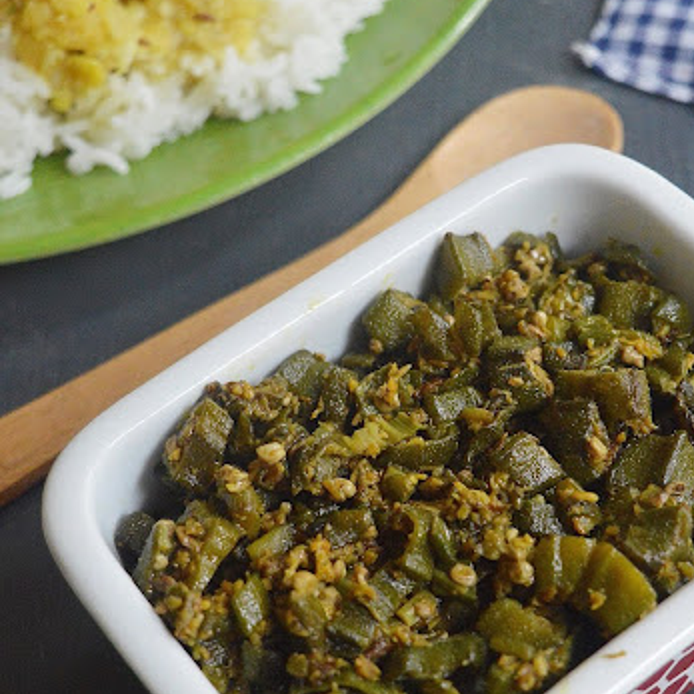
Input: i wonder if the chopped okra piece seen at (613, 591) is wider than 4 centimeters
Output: no
